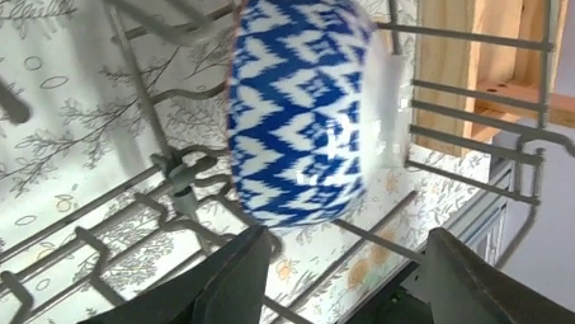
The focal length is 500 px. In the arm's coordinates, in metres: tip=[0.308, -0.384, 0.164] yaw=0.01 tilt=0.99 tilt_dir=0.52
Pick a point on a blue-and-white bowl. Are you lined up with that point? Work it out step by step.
Blue-and-white bowl: at (304, 102)
Going straight down, the gripper lands at: (88, 117)
Gap right in the image ≈ 0.025 m
Gap up in the image ≈ 0.026 m
Image right, in the arm's axes = (cos(yaw), sin(yaw)) = (cos(0.01), sin(0.01)) = (1.000, 0.010)
Image up, in the arm's axes = (-sin(yaw), cos(yaw)) = (-0.010, 1.000)
Move = gap right × image right + gap up × image up = 0.025 × (1.000, 0.010) + 0.026 × (-0.010, 1.000) = (0.025, 0.026) m
Target = tip + move = (0.308, -0.384) + (0.025, 0.026) = (0.333, -0.358) m
Length of the move = √(0.025² + 0.026²) = 0.036 m
Lined up (within 0.02 m)? 0.036 ≥ 0.02, so no
